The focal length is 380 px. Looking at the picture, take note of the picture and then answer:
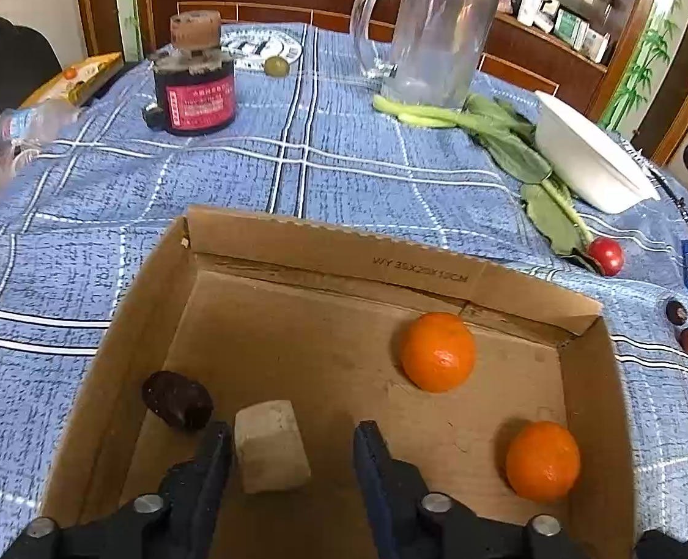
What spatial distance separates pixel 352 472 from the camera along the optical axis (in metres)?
0.125

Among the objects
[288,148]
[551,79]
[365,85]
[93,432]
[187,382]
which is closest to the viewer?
[93,432]

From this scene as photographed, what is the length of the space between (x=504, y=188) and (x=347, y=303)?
0.167m

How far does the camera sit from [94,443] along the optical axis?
9.3 cm

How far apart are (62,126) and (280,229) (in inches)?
29.73

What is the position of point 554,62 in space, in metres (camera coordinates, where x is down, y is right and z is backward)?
(-0.522, 0.505, -0.673)

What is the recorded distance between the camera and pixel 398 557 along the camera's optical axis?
0.060 metres

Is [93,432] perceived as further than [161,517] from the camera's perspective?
Yes

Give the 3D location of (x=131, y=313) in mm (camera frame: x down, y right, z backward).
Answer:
(10, -73, -115)

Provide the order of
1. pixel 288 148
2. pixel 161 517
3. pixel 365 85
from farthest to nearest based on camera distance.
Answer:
1. pixel 365 85
2. pixel 288 148
3. pixel 161 517

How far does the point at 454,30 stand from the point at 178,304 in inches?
11.56

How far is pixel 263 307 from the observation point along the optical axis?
0.162 m

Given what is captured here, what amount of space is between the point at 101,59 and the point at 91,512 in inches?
45.61

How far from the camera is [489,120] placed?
1.001ft

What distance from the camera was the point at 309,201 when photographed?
8.38 inches

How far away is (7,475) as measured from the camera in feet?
0.294

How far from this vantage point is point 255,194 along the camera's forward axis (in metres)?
0.210

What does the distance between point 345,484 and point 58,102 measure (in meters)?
0.867

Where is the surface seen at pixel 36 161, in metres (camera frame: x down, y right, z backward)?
(-0.095, -0.212, -0.192)

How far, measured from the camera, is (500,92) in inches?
16.02

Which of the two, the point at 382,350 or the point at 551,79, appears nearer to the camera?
the point at 382,350

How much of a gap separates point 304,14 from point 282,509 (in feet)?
3.034

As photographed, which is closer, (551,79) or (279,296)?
(279,296)
